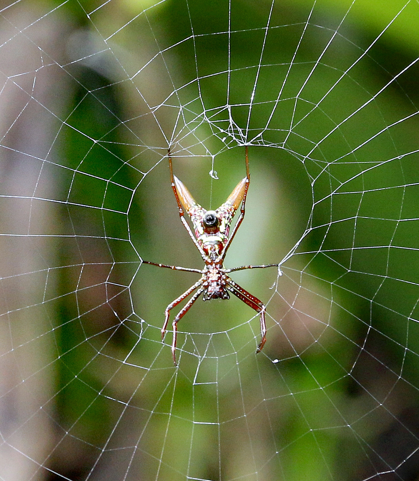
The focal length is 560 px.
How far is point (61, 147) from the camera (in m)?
0.047
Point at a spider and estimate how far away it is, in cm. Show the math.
Location: (212, 253)
Endpoints: (175, 365), (246, 148)
Size in pixels = √((246 - 175)² + (365 - 148)²) = 228 px
True size ≈ 2.0 cm
Depth = focal length × true size / size in pixels = 560 × 2.0 / 228 = 4.9 cm
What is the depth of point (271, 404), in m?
0.054
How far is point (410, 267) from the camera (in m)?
0.044
